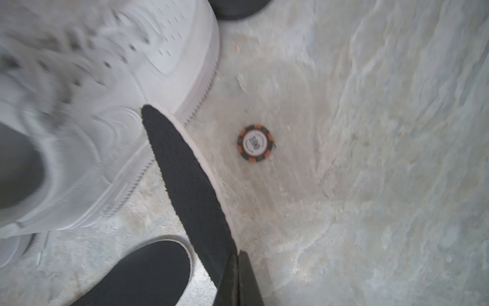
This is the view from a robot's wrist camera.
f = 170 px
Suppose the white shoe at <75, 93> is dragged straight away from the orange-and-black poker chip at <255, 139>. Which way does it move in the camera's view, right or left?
left
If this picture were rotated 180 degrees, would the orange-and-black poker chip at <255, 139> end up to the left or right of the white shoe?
left
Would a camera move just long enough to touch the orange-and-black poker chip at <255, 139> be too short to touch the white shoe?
no
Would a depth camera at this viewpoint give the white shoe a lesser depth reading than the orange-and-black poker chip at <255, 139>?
yes
